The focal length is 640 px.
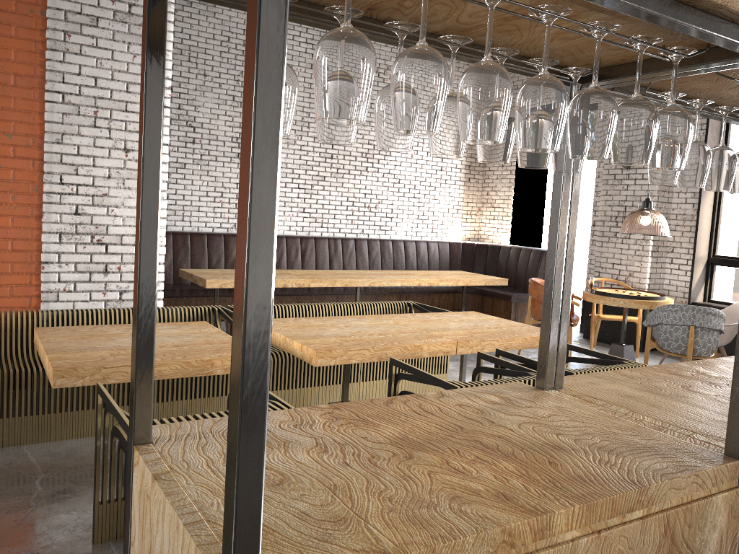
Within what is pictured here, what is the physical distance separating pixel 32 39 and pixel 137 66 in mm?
676

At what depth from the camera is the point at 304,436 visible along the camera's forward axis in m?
1.40

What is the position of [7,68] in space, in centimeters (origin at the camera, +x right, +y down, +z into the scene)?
(-239, -129, 422)

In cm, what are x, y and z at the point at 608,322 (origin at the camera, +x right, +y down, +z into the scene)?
(314, 78, 843)

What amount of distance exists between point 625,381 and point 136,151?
3.81m

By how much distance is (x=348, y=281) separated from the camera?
731cm

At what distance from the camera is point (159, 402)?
14.1 feet

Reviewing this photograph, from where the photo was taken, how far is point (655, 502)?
1.27 meters

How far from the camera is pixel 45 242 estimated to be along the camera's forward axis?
174 inches

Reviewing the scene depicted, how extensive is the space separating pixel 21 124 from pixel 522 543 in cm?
437

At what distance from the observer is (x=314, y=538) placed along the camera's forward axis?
3.19ft

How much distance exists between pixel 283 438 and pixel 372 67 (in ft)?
2.65

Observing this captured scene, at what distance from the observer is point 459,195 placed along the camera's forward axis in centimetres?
1085

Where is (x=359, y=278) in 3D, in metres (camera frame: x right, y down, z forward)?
(-0.12, 0.17, 7.51)

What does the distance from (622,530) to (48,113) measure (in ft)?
14.4

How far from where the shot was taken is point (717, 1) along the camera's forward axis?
3.96ft

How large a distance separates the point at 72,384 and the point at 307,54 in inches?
283

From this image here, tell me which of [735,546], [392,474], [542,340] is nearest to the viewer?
[392,474]

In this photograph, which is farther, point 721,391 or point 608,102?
point 721,391

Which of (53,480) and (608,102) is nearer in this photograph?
(608,102)

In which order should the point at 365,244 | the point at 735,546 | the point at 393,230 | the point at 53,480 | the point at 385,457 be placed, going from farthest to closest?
the point at 393,230 > the point at 365,244 > the point at 53,480 > the point at 735,546 > the point at 385,457

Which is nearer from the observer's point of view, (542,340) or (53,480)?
(542,340)

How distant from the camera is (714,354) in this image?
591cm
